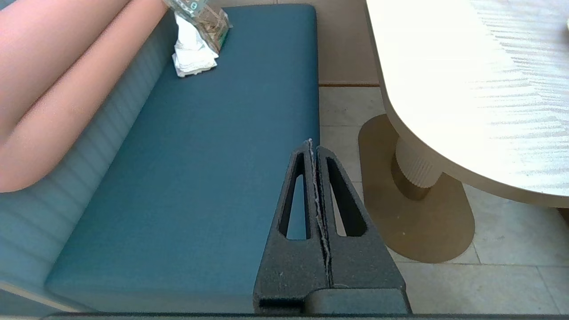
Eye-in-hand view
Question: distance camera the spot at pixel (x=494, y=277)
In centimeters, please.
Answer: 95.7 centimeters

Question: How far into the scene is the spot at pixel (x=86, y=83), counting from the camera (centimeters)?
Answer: 60.5 centimeters

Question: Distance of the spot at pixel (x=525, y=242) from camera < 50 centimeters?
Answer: no

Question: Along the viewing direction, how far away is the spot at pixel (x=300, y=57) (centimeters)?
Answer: 96.5 centimeters

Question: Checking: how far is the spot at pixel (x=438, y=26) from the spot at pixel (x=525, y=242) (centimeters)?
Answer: 95.3 centimeters

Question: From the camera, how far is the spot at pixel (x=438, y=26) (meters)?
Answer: 0.483 meters

